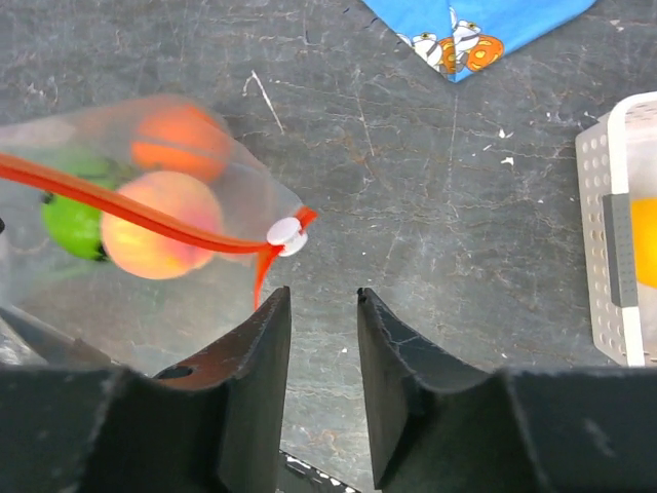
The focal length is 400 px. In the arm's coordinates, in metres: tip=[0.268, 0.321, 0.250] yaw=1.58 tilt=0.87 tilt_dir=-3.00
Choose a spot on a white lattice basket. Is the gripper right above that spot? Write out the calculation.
White lattice basket: at (619, 331)
Spot straight below the gripper: (362, 257)
Error right in the image ≈ 0.202 m
Error up in the image ≈ -0.054 m
Image right, in the arm's axes = (cos(yaw), sin(yaw)) = (cos(1.58), sin(1.58)) = (-0.009, 1.000)
Image up, in the arm's axes = (-sin(yaw), cos(yaw)) = (-1.000, -0.009)
Move = error right × image right + error up × image up = 0.202 × (-0.009, 1.000) + (-0.054) × (-1.000, -0.009) = (0.052, 0.202) m
Target = tip + move = (0.268, 0.321) + (0.052, 0.202) = (0.320, 0.523) m
Distance to move = √(0.052² + 0.202²) = 0.209 m
Lined up (within 0.02 m)? 0.209 ≥ 0.02, so no
